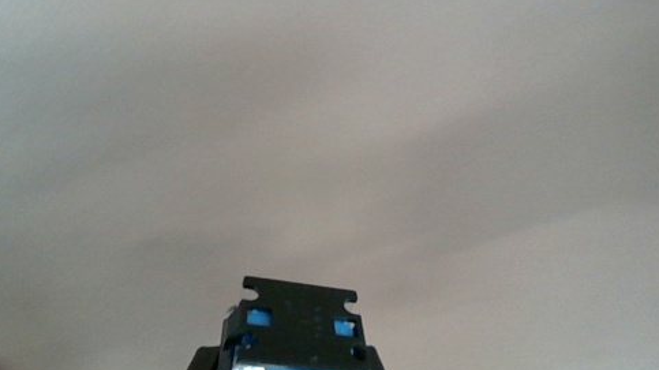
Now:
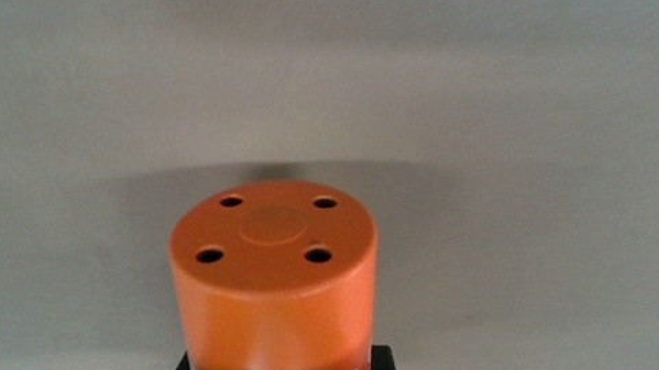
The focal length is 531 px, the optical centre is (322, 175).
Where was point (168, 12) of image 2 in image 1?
out of view
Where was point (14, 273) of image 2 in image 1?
out of view
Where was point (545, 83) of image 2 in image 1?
[51, 305]
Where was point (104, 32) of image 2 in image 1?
out of view
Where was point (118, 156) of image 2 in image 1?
out of view
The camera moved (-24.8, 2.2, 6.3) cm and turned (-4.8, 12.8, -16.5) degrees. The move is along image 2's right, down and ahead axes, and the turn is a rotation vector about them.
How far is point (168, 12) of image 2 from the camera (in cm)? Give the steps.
Match in image 1: out of view, so can't triangulate
Depth by eye ≈ 12.5 cm
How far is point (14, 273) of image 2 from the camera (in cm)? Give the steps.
Match in image 1: out of view, so can't triangulate
Depth by eye ≈ 15.5 cm
